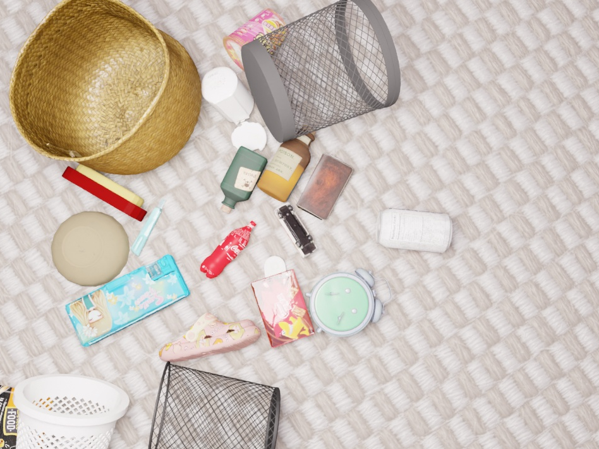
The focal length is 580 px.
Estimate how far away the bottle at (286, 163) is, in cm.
114.9
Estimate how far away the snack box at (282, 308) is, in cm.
112.6
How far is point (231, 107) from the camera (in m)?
1.100
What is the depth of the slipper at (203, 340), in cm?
110.5
